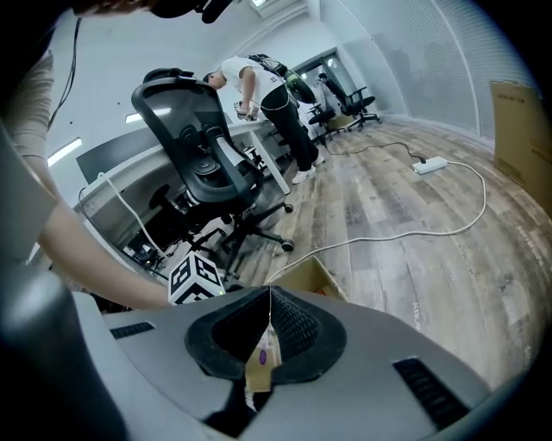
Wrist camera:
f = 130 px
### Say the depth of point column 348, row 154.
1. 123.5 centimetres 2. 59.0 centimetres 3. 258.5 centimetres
1

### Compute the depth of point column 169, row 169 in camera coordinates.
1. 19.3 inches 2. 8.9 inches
1

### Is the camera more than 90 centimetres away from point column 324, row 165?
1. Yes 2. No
1

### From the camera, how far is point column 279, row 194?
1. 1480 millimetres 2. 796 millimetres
1

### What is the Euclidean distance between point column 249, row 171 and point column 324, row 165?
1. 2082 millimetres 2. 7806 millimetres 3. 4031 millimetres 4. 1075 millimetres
4

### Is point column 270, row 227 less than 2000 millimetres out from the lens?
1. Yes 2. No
1

